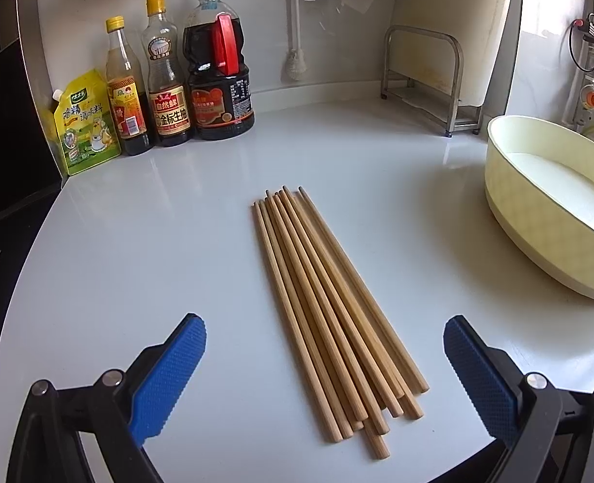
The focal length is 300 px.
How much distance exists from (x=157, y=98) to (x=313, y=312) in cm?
41.2

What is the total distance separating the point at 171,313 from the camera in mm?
223

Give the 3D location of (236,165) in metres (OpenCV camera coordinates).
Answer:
(-0.083, -0.103, 0.387)

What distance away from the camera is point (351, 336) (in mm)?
189

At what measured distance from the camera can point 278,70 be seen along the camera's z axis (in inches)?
19.66

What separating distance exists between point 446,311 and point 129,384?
0.212 m

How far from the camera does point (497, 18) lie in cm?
25.4

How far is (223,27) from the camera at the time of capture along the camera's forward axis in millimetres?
338

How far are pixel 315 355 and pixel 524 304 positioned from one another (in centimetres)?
18.2

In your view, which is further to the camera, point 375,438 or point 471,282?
point 471,282

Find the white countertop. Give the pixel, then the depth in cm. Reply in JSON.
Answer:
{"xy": [132, 248], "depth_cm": 28.3}

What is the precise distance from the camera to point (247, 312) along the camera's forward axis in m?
0.221

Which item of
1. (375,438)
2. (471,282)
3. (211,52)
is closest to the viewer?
(375,438)

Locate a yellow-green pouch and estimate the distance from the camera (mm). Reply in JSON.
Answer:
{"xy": [84, 122], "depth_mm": 414}

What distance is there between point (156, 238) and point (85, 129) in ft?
1.132

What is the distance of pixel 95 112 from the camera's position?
0.413 metres

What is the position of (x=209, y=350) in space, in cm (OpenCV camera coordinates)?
(-6.4, 7.9, 19.8)

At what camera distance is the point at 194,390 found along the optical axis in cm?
17.6

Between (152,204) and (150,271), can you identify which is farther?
(152,204)
